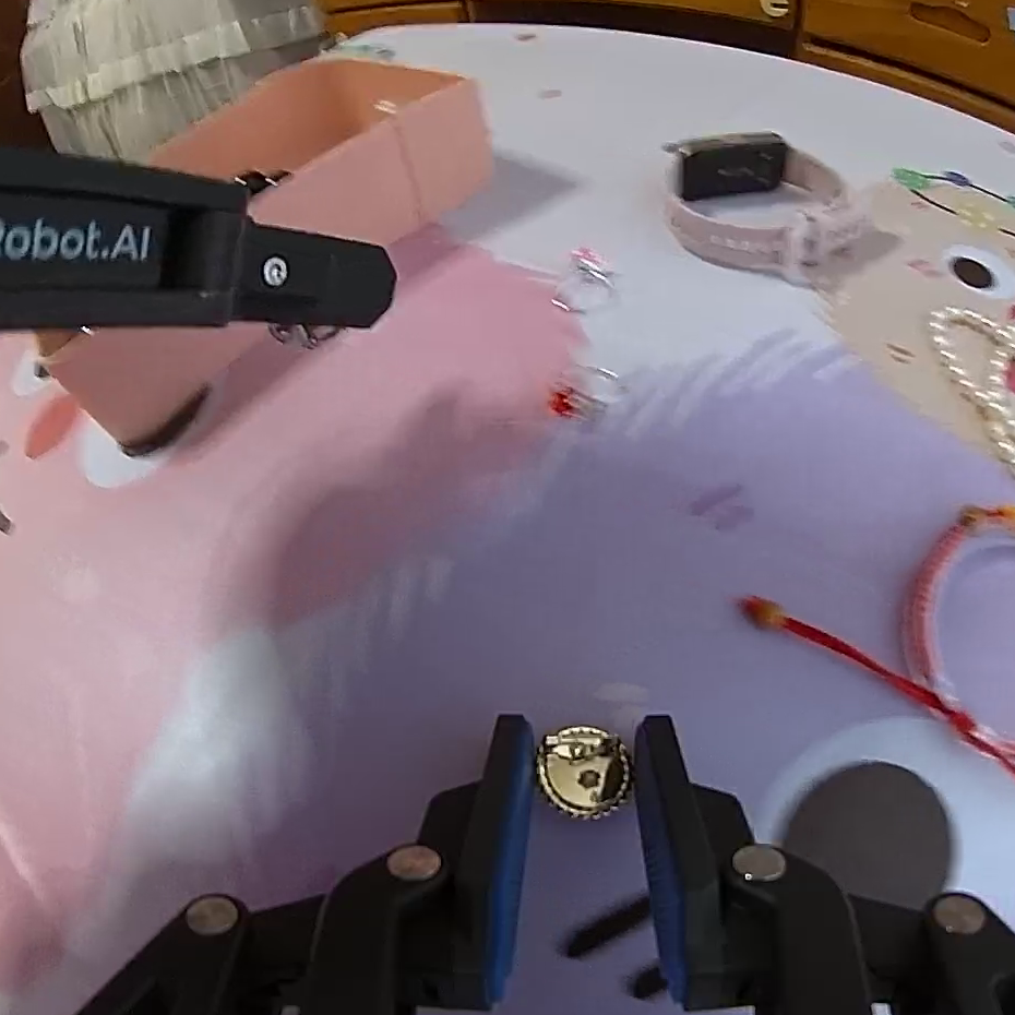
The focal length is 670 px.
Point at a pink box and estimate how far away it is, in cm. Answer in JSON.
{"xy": [404, 126], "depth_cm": 18.4}
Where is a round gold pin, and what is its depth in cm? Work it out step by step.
Position in the image: (582, 775)
Endpoints: (583, 726), (583, 819)
Span in pixels = 819 - 726 = 93 px
Physical span: about 1.8 cm
Distance from the camera = focal length * physical span / span in pixels = 670 * 1.8 / 93 = 13.0 cm
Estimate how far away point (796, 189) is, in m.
0.215
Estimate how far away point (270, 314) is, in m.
0.110
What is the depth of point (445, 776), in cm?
13.2
